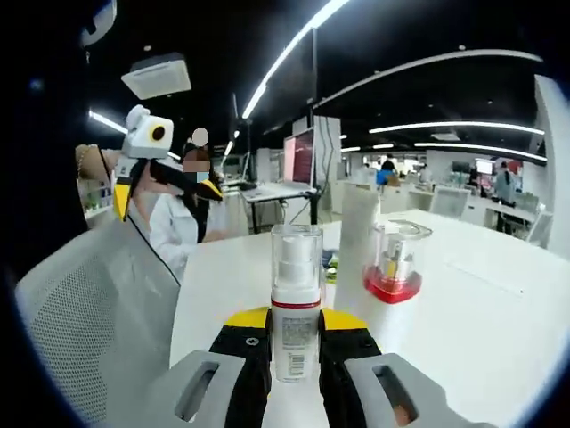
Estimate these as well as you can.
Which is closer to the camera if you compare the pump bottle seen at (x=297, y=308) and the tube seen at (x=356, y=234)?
The closer one is the pump bottle.
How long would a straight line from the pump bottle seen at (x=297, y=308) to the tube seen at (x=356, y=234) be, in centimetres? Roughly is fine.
8 centimetres or so.
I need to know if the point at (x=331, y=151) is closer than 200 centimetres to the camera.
No
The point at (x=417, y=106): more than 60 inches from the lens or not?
Yes
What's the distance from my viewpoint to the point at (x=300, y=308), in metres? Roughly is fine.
I'd estimate 0.09 metres.
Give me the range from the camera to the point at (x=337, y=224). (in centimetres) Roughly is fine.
Estimated at 72 centimetres.
